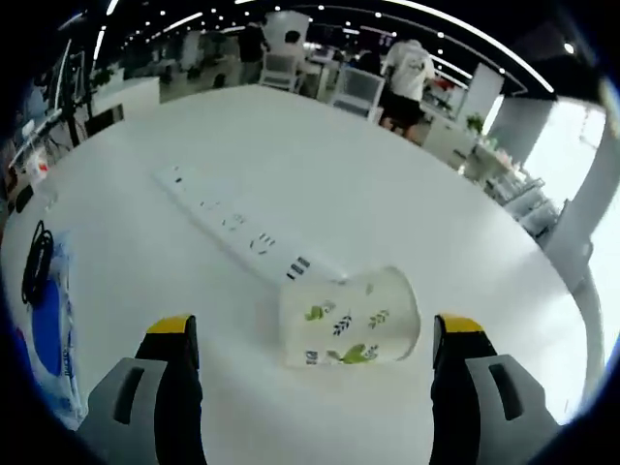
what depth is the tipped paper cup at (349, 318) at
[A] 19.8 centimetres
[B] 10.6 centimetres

B

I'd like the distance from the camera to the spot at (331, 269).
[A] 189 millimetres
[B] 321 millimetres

A

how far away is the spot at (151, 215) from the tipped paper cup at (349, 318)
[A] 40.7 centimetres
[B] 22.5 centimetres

B

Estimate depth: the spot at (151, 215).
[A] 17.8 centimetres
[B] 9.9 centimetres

A

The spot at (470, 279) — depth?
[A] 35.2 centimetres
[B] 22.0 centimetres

B

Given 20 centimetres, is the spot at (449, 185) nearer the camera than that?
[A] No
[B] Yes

A

